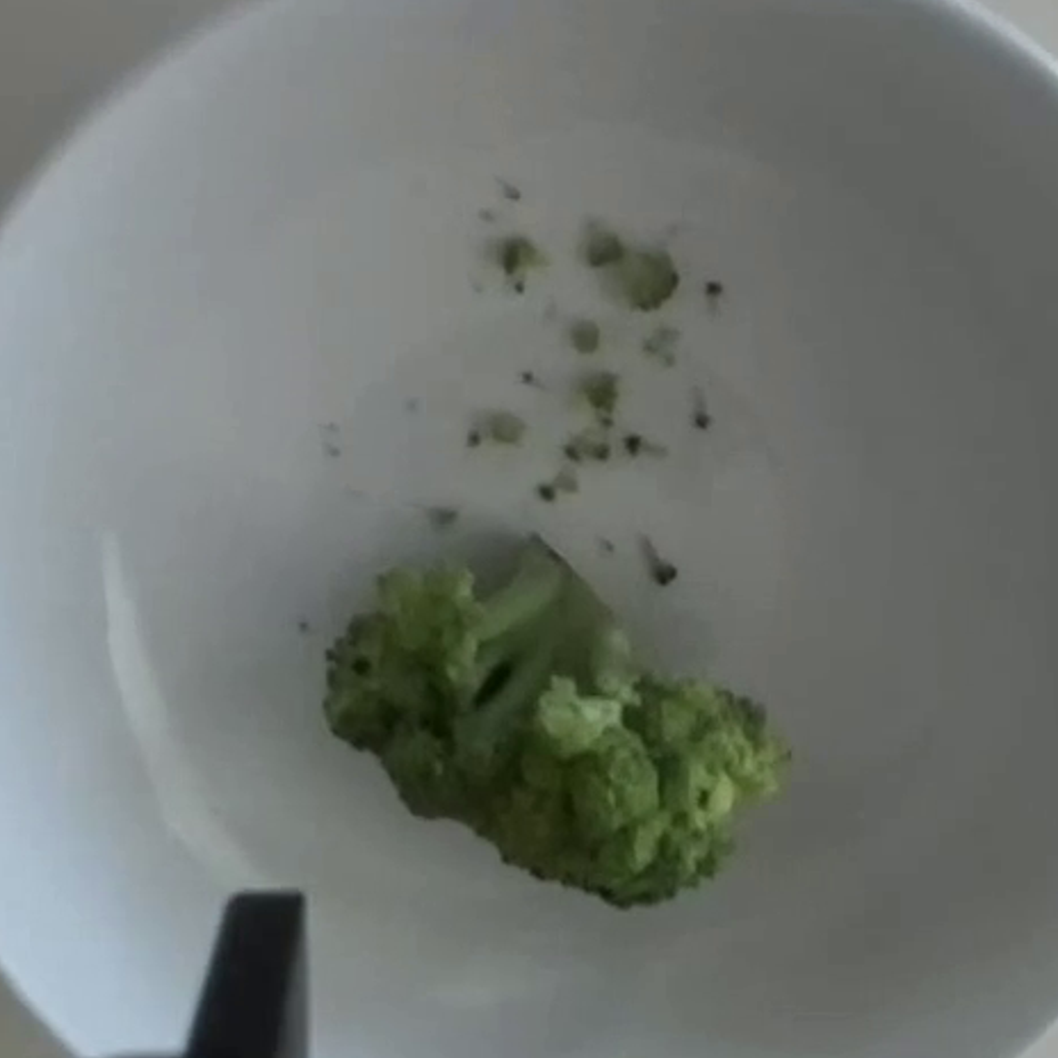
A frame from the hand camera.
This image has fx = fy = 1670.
Operator: What length does the broccoli have in centimeters?
Robot: 6.6 centimetres.
Operator: From this photo, how wide is the broccoli in centimeters?
Robot: 3.6 centimetres.
